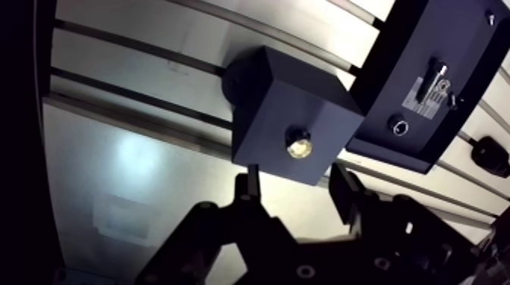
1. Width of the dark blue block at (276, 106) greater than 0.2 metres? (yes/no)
No
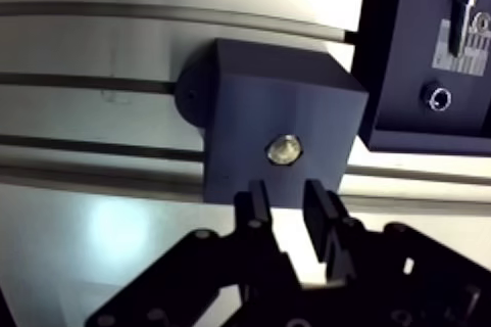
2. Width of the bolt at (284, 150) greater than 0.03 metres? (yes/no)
No
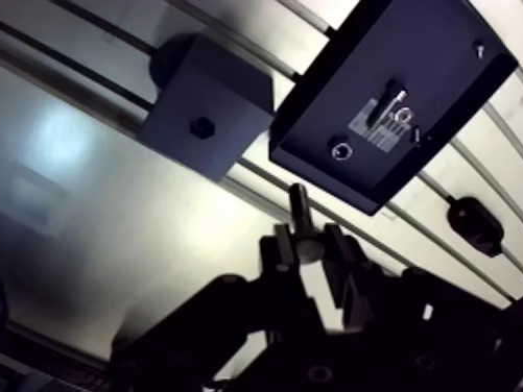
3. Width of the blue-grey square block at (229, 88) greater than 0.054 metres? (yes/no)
Yes
